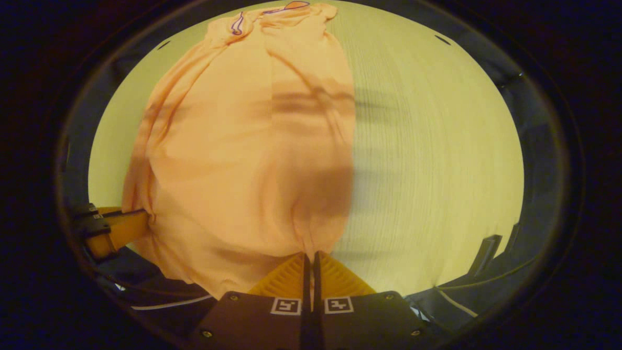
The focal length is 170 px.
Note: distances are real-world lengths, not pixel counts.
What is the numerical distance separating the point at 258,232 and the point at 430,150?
0.558ft

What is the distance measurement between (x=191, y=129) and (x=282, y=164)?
0.303ft

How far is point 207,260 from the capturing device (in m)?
0.114

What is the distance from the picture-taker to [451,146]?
0.129m

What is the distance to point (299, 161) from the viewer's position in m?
0.115

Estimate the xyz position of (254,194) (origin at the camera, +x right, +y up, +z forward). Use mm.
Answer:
(-40, -16, 114)

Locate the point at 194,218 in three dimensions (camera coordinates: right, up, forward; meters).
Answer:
(-0.100, -0.041, 0.113)

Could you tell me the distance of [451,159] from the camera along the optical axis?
12.8cm

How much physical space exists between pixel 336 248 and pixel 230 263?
9.3cm

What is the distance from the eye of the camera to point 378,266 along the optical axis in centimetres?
12.1

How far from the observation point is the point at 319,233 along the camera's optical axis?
118 mm

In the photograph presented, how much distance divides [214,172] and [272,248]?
0.263ft

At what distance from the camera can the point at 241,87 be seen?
0.119 m

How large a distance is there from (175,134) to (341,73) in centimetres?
16.4

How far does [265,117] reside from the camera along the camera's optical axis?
118mm

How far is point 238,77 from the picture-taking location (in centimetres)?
11.9

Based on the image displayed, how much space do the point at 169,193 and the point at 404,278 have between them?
0.246 m

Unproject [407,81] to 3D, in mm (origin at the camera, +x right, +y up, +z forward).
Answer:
(103, 116, 133)
